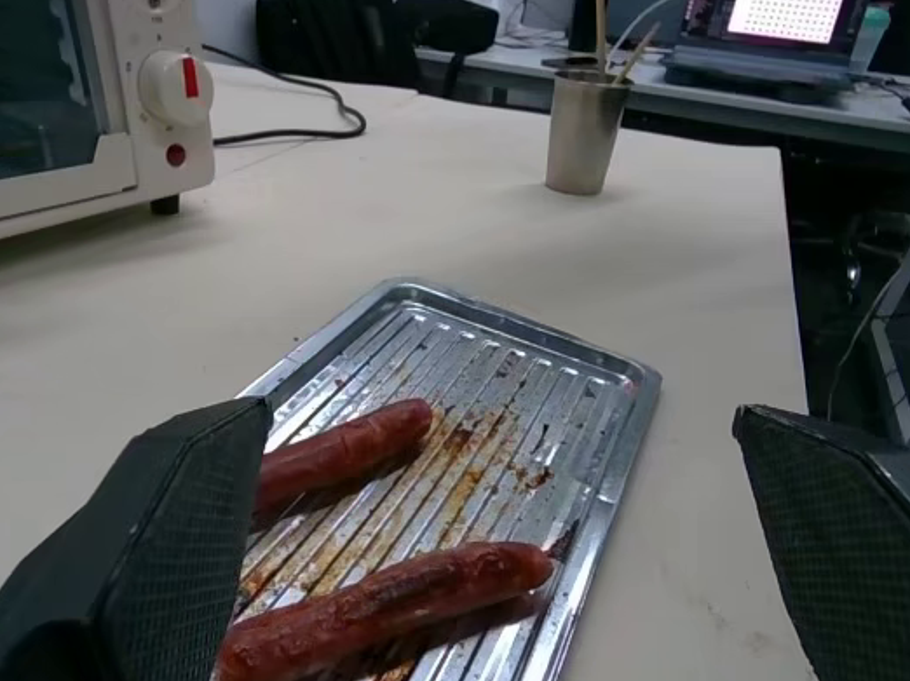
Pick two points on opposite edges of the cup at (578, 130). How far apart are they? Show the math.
Actual size: about 5.0 cm
Edge pixels: (551, 124), (614, 140)
Size in pixels = sqrt((614 - 551)^2 + (140 - 124)^2) = 65 px
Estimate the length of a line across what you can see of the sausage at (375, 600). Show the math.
Actual size: about 1.7 cm
Edge pixels: (366, 577), (390, 638)
Size in pixels = sqrt((390 - 366)^2 + (638 - 577)^2) = 66 px
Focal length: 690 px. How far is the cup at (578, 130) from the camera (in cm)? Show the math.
Distance = focal length * actual size / size in pixels = 690 * 5.0 / 65 = 53.1 cm
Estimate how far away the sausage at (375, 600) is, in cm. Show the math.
Distance = focal length * actual size / size in pixels = 690 * 1.7 / 66 = 17.8 cm
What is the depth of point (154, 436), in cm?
7.8
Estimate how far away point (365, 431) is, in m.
0.235
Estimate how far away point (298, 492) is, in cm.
22.2
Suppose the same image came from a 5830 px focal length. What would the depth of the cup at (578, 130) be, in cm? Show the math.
Distance = focal length * actual size / size in pixels = 5830 * 5.0 / 65 = 448.5 cm
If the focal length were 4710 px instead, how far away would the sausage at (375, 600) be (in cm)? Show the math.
Distance = focal length * actual size / size in pixels = 4710 * 1.7 / 66 = 121.3 cm
